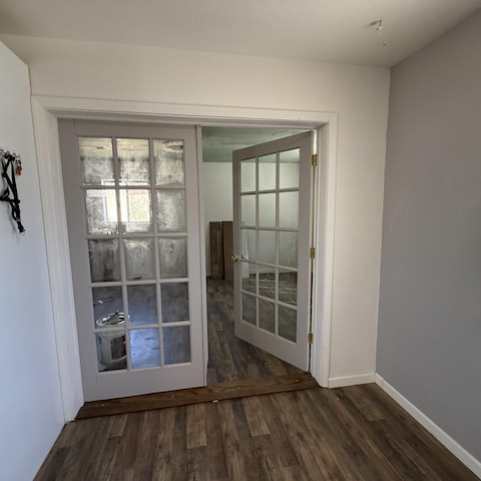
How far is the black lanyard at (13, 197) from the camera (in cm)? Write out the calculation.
Edges: (14, 154), (20, 233)
Actual size ≈ 38.9 cm
Apparent size = √((20 - 14)² + (233 - 154)²) = 79 px
Focal length ≈ 270 px
Depth = focal length · actual size / apparent size = 270 · 38.9 / 79 = 132.9 cm
